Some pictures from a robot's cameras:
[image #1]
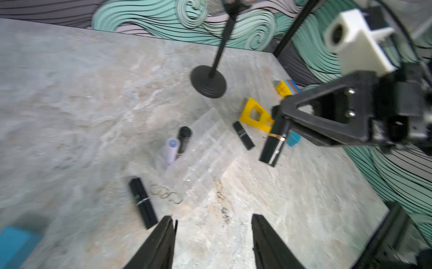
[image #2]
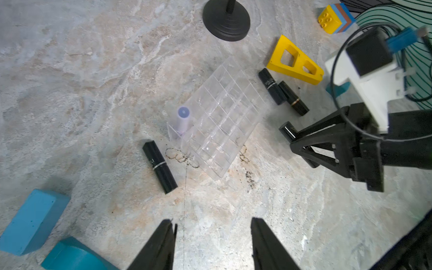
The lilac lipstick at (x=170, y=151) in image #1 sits 0.207 m from the camera.
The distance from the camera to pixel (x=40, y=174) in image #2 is 0.213 m.
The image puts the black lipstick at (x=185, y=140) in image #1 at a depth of 0.224 m.
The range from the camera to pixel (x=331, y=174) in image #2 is 0.320 m.
